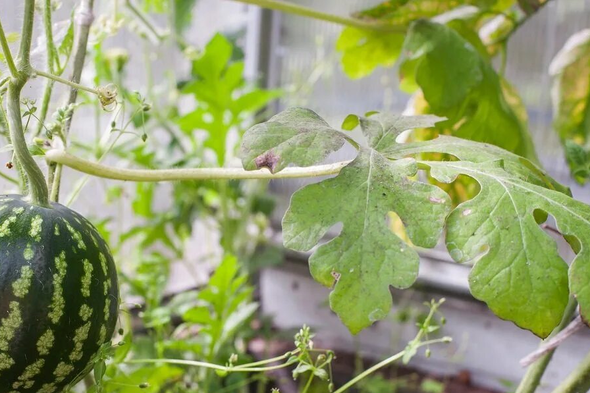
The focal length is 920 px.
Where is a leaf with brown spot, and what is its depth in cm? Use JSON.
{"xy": [290, 141], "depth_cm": 69.3}
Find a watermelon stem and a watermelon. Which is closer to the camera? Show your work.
Watermelon stem: at (184, 172), depth ≈ 77.5 cm
Watermelon: at (14, 299), depth ≈ 65.2 cm
Comparison: 65.2 < 77.5
Answer: watermelon
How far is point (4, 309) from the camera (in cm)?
65.3
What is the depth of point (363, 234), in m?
0.655
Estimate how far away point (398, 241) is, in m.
0.650
